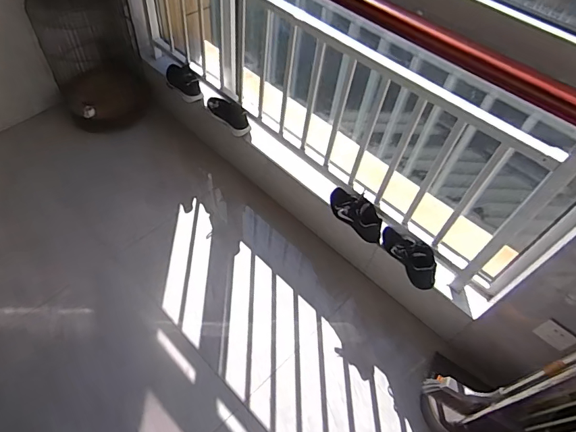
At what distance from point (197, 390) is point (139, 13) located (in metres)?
1.71

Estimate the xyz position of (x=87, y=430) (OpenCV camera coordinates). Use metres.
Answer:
(-0.607, 0.648, 1.229)

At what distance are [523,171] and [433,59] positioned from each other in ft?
2.85

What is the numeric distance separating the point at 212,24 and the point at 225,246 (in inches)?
37.17

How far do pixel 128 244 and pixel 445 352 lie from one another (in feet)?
4.23

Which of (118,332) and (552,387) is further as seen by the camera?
(118,332)

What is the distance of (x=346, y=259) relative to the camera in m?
1.79

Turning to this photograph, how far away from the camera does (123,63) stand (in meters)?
2.02

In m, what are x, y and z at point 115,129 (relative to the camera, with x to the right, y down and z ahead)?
(-0.877, -0.436, 2.069)

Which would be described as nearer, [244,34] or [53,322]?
[53,322]

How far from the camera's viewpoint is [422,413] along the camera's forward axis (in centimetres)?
133.1

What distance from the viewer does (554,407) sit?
100.7cm

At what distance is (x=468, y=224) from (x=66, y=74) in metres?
1.87

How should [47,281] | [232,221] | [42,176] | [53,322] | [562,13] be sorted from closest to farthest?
[562,13]
[53,322]
[47,281]
[42,176]
[232,221]

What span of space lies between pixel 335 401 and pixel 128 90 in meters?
1.70

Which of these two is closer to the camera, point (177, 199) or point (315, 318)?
point (315, 318)

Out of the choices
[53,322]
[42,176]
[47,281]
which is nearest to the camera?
[53,322]

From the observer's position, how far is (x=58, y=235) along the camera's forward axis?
1702 millimetres

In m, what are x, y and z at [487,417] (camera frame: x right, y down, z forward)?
(0.523, 0.532, 1.142)

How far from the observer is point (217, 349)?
1486 mm

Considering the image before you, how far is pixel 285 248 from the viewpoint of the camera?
2420mm

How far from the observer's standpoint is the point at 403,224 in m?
1.55

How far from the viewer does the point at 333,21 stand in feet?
4.97
